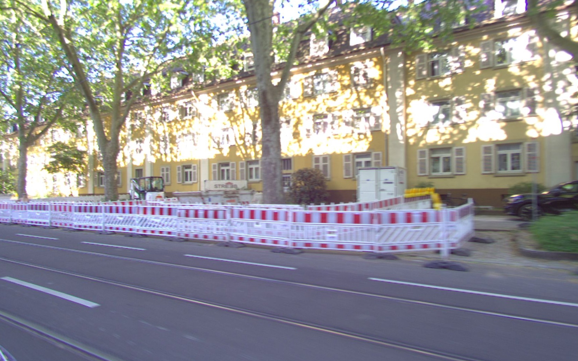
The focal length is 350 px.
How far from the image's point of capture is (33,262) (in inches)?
304

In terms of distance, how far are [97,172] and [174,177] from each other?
1299cm

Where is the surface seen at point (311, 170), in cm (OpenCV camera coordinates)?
(159, -71, 2510)

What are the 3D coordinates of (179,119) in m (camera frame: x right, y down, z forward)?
(-10.23, -5.54, 32.25)

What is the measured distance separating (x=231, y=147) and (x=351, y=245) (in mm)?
20611

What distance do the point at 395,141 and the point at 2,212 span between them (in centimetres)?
2243

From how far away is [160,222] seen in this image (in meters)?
13.8

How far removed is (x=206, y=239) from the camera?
1015 centimetres

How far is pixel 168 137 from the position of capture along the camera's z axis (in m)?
33.1

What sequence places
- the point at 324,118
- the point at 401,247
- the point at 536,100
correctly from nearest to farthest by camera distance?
the point at 401,247, the point at 536,100, the point at 324,118

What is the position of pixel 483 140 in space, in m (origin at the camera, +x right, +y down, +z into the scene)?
(11.02, -2.21, 20.06)

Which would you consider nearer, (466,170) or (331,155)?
(466,170)

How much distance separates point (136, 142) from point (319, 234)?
99.5ft

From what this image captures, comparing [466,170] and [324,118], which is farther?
[324,118]

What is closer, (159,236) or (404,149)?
(159,236)

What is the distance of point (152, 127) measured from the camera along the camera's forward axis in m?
34.3

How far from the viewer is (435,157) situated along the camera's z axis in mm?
21508

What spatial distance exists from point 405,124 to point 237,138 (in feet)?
43.6

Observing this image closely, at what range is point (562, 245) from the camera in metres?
7.58

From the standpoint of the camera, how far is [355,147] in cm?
2338

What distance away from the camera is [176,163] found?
32420 millimetres

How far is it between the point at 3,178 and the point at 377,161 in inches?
2005

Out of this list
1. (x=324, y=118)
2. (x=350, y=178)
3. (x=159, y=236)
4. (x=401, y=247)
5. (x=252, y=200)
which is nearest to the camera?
(x=401, y=247)
